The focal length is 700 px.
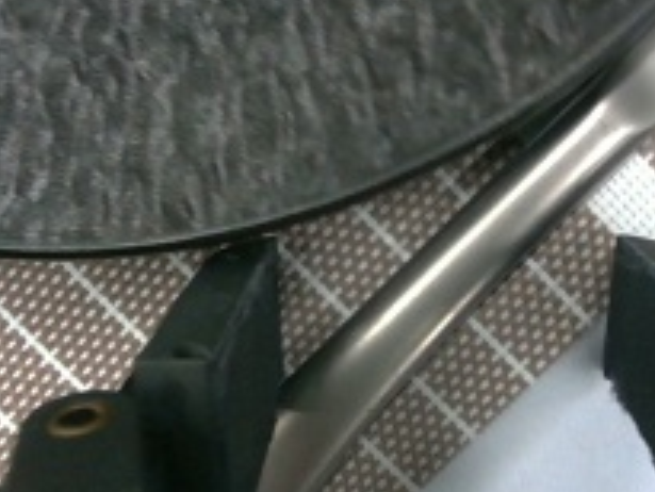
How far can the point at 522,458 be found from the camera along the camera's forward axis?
0.356 feet

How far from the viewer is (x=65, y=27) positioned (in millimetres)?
99

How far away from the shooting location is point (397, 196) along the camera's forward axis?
0.11m

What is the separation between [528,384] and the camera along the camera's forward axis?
107mm

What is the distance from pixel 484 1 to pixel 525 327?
49 mm

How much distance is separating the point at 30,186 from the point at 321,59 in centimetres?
4.2

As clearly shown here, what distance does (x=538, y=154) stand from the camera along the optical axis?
10.0 cm

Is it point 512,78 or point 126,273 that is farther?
point 126,273

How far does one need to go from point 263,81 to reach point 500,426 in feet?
0.21

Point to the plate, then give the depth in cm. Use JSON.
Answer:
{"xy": [110, 30], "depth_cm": 9.8}

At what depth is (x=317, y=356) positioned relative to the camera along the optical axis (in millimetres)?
105

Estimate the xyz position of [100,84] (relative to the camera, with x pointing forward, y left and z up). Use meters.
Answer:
(0.097, 0.030, 0.022)

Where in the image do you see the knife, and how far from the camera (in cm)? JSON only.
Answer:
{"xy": [480, 241], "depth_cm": 10.2}

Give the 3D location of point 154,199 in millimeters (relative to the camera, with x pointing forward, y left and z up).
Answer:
(91, 22, 6)

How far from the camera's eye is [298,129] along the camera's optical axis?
0.297 feet

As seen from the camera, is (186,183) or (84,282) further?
(84,282)

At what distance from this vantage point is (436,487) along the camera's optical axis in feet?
0.36

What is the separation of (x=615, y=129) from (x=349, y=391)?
0.06m
